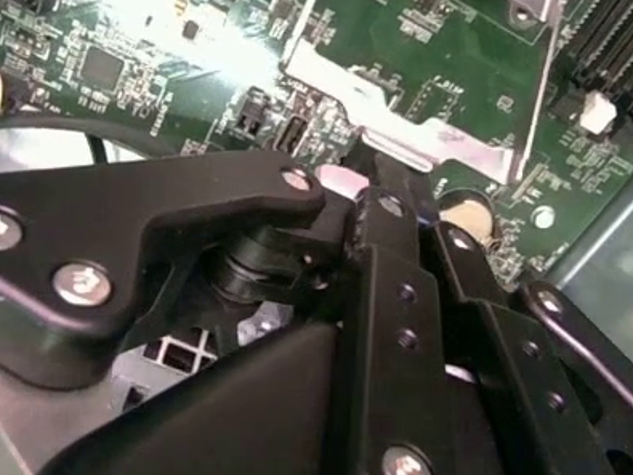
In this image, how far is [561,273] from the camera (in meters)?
0.220

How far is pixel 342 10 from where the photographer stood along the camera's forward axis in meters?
0.178

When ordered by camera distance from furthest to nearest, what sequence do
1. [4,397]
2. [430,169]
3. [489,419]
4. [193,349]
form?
[193,349]
[430,169]
[489,419]
[4,397]

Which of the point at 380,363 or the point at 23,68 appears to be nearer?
the point at 380,363

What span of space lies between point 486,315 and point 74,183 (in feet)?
0.209

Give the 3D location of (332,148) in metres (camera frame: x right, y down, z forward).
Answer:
(0.005, -0.029, 0.202)

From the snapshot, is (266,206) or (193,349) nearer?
(266,206)

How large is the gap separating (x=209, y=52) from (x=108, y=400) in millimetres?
135

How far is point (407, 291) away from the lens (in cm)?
9.5

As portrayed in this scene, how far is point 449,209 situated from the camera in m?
0.205

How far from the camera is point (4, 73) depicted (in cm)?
19.2

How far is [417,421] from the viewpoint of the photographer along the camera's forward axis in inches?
2.78

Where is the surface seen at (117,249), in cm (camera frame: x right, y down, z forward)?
(-2.4, 0.1, 7.7)

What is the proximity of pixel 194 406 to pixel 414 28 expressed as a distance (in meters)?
0.142

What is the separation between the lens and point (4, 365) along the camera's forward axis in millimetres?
69

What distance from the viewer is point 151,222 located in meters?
0.085

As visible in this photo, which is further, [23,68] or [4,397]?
[23,68]

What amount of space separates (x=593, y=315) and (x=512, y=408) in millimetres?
132

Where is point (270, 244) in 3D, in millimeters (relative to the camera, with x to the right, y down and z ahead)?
(-8, 1, 113)

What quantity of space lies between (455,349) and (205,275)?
0.044 meters

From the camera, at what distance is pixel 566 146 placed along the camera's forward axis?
198 millimetres

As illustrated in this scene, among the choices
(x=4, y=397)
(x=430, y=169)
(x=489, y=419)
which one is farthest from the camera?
(x=430, y=169)
